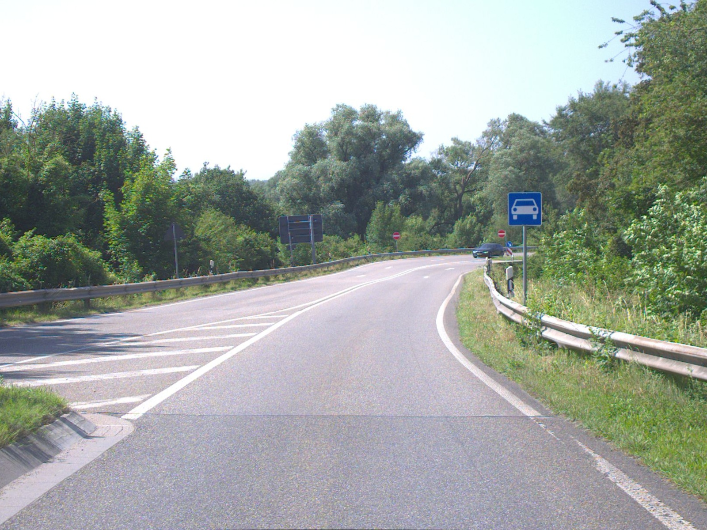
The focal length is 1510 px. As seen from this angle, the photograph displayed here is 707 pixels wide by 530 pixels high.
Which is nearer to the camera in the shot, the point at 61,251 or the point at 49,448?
the point at 49,448

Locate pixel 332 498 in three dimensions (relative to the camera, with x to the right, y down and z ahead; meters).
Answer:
(-0.13, 1.40, 9.14)

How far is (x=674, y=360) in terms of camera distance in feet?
50.7

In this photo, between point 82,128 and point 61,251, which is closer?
point 61,251

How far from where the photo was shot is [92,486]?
947 centimetres

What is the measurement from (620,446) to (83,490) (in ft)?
14.4

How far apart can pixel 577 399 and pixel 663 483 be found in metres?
4.56

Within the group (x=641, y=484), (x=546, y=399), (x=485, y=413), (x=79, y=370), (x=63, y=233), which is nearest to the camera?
(x=641, y=484)

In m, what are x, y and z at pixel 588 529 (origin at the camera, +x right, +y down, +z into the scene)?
(1.27, 1.42, 8.23)

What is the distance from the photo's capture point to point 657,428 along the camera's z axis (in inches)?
475

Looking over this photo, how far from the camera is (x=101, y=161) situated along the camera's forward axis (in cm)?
7242

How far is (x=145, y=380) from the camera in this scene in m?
17.1

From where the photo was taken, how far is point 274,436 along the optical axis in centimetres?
1197

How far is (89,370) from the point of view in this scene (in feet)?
60.6

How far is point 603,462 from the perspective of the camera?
35.5 feet

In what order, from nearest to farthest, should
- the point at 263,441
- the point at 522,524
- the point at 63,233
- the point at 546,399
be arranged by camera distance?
the point at 522,524 < the point at 263,441 < the point at 546,399 < the point at 63,233

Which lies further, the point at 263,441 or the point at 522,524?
the point at 263,441

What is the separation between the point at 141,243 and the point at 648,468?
58193 millimetres

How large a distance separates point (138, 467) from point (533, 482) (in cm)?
274

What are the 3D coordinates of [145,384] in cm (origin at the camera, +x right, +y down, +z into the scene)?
(-227, 130, 1647)

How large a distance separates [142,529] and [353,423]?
5038 millimetres

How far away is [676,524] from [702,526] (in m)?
0.16

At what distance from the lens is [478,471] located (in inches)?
410
